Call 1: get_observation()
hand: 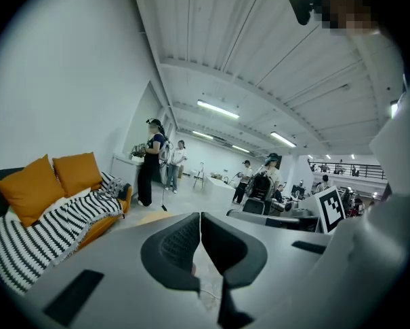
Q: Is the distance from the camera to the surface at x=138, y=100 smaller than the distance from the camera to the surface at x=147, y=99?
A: yes
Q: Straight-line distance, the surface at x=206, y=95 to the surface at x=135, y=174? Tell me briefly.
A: Roughly 2.62 metres in a straight line.
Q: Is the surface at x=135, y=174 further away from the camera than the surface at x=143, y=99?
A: no
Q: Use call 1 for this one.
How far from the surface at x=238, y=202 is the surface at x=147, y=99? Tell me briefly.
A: That's roughly 4.36 metres.
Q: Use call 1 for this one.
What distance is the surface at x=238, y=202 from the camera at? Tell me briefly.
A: About 3.64 metres.
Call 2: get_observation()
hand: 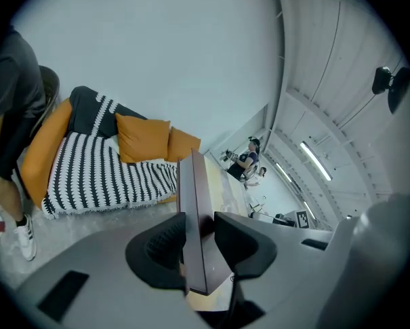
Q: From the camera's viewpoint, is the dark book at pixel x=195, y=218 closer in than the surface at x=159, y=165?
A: yes
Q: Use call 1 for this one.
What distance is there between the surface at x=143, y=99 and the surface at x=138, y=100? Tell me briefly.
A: Roughly 0.51 metres in a straight line.
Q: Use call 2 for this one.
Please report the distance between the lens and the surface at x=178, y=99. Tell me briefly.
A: Roughly 0.90 metres from the viewpoint.
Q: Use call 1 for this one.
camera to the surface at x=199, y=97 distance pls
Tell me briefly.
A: 2.74 metres from the camera.
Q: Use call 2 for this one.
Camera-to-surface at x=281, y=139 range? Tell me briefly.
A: Depth: 3.05 metres.
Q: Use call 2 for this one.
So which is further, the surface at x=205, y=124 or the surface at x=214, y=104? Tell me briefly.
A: Probably the surface at x=205, y=124.
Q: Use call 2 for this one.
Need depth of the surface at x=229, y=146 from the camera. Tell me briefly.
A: It's 2.94 metres away.
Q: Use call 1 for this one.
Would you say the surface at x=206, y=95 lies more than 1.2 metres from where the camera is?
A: yes
